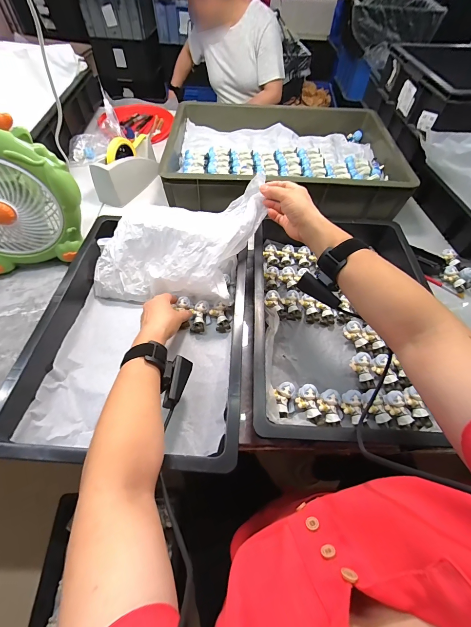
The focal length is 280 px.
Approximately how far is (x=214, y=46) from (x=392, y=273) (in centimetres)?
116.1

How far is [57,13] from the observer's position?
1.44 metres

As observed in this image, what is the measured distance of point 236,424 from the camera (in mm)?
337

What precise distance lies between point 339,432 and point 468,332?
17.2 centimetres

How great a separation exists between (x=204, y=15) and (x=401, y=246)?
98.8 centimetres

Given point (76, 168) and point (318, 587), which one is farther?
point (76, 168)

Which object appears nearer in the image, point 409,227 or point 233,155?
point 409,227

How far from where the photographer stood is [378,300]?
0.33 metres

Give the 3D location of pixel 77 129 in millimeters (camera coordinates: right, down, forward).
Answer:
(-476, -554, 831)

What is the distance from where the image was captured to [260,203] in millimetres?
491

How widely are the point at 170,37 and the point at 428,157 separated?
1.60 metres

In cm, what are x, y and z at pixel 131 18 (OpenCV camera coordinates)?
(-54.5, -154.7, 144.8)

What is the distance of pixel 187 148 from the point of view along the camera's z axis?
2.382 feet

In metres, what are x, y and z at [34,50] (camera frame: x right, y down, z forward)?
(-0.588, -0.773, 0.810)

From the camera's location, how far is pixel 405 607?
0.18 meters

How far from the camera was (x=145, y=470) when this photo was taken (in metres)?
0.27

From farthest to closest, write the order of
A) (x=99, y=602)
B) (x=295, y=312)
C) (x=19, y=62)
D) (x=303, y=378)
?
(x=19, y=62) > (x=295, y=312) > (x=303, y=378) > (x=99, y=602)

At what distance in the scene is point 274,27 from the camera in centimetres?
89.3

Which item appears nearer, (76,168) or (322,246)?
(322,246)

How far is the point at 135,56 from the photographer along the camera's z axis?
5.138 feet

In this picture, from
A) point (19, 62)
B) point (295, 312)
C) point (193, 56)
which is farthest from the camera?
point (193, 56)

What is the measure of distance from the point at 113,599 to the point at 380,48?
1886 mm

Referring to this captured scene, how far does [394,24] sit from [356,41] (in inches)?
6.15
